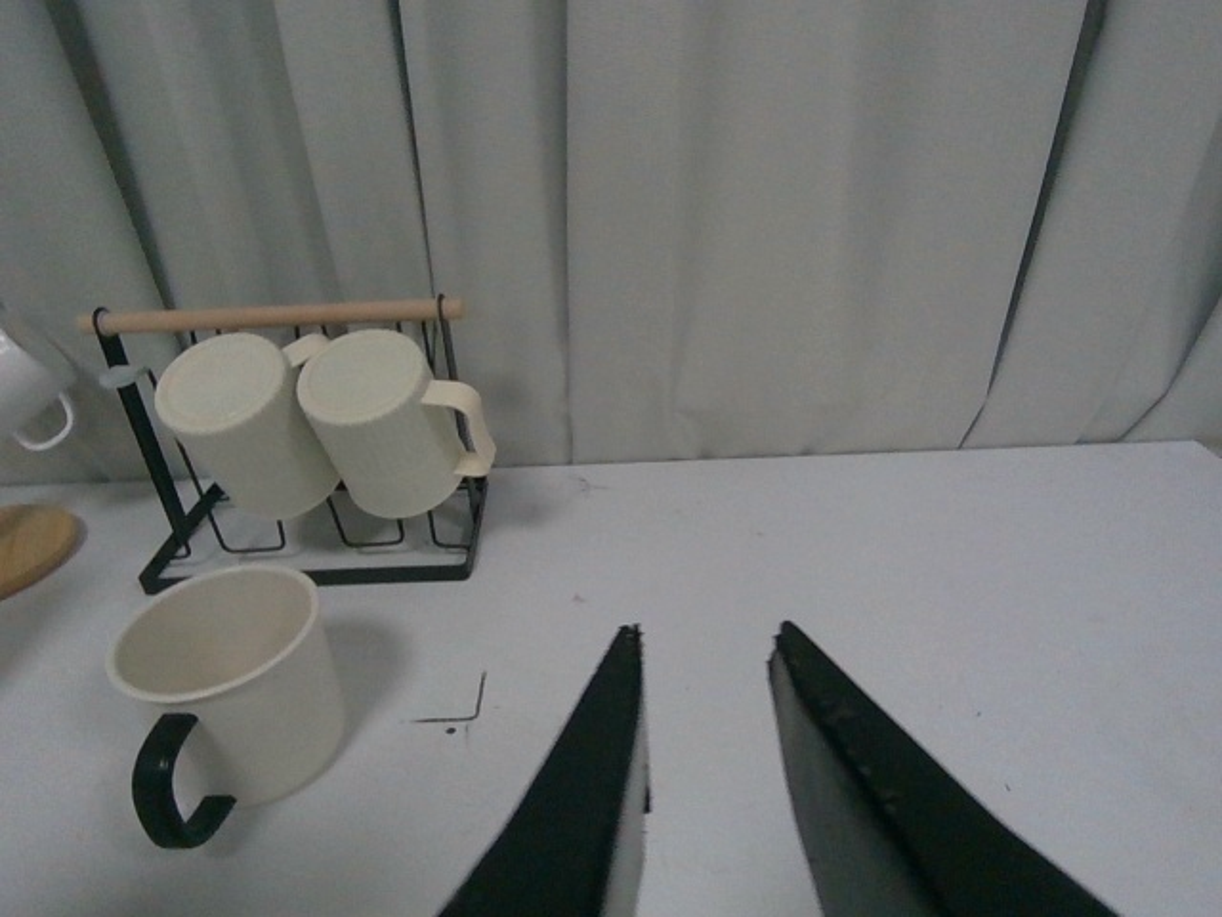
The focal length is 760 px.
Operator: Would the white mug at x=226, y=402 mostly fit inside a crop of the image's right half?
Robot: no
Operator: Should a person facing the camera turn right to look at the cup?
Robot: yes
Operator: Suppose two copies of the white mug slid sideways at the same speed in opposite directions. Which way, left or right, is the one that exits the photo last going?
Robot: right
